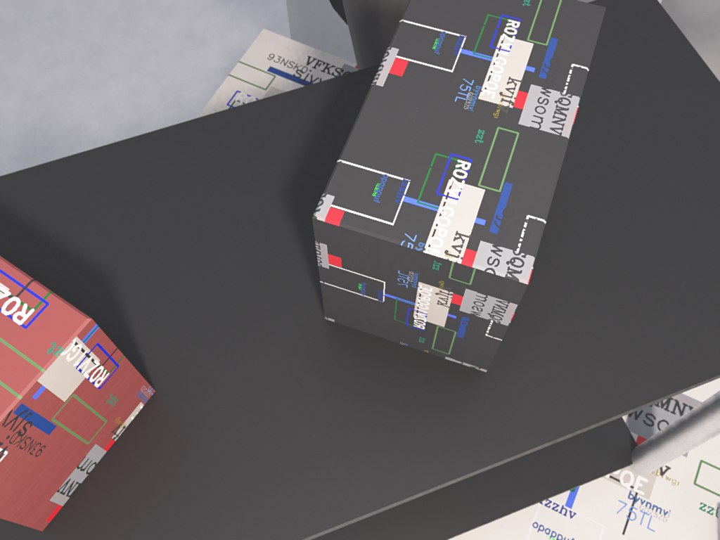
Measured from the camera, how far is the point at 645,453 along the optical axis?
1.718ft

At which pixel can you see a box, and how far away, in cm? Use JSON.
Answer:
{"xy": [453, 172], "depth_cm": 22.5}

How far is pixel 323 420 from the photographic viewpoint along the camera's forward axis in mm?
273

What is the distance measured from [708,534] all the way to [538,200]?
1.409 feet

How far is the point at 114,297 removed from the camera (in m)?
0.296

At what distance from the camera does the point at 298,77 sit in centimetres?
72.6

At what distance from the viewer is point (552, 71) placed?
243mm

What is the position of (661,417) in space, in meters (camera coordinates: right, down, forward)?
(0.237, 0.116, 0.572)

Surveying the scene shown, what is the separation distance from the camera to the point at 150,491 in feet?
0.860

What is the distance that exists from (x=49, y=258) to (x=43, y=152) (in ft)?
5.287

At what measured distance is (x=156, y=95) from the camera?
1835mm

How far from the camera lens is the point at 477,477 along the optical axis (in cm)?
54.5

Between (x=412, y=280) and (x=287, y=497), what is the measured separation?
0.093 m

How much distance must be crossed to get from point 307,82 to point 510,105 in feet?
1.687

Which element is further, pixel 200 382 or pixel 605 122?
pixel 605 122

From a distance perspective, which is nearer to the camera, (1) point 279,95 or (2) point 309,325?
(2) point 309,325

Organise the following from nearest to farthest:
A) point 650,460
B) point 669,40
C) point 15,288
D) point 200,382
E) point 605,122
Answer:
1. point 15,288
2. point 200,382
3. point 605,122
4. point 669,40
5. point 650,460

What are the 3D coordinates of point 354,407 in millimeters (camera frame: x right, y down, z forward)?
(-2, 52, 275)
